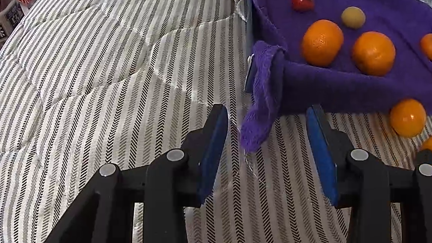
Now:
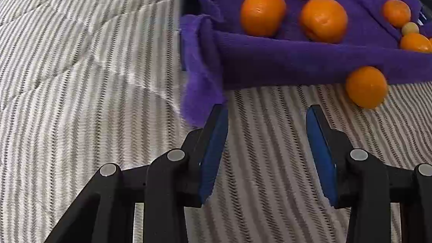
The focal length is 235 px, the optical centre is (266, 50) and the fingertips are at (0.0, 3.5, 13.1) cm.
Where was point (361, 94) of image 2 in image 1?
[402, 123]
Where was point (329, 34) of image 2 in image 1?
[378, 67]
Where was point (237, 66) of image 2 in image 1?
[296, 94]
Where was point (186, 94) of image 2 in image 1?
[248, 116]
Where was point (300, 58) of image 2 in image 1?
[353, 89]
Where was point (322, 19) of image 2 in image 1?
[374, 53]
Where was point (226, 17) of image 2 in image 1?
[288, 45]
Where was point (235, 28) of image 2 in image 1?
[296, 57]
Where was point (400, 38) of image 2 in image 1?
out of view
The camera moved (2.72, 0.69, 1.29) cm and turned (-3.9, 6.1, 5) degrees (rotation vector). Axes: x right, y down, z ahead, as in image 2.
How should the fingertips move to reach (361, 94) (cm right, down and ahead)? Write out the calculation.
Match in image 1: (402, 123)
Lens distortion: too large to triangulate
Estimated depth ≈ 16.2 cm
Right of the camera ≈ 7.0 cm
Down from the camera ≈ 3.2 cm
Offset = (right, down, depth) − fingertips = (7.0, 3.2, 16.2) − (0.0, 3.5, 13.1) = (7.0, -0.3, 3.1) cm
Is that point where the fingertips would close? no
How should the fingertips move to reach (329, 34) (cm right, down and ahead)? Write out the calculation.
Match in image 1: (378, 67)
Lens distortion: too large to triangulate
Estimated depth ≈ 18.5 cm
Right of the camera = (x − centre x) × depth / focal length = (329 − 266) × 18.5 / 235 = 5.0 cm
Down from the camera = (y − centre y) × depth / focal length = (34 − 50) × 18.5 / 235 = -1.3 cm
Offset = (right, down, depth) − fingertips = (5.0, -1.3, 18.5) − (0.0, 3.5, 13.1) = (5.0, -4.8, 5.4) cm
Is that point where the fingertips would close? no
